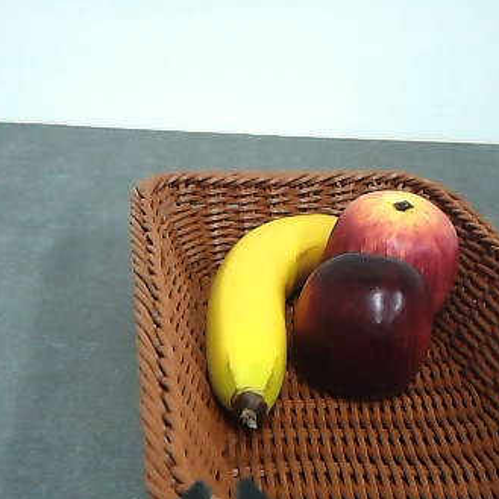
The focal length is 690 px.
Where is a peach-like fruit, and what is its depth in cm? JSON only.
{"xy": [395, 234], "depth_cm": 33.8}
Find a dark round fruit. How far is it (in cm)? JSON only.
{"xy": [363, 325], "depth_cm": 29.6}
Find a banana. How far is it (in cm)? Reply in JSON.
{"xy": [254, 313], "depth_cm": 31.3}
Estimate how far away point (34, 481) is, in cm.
28.1
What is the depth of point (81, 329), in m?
0.38
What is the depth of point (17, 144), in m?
0.64
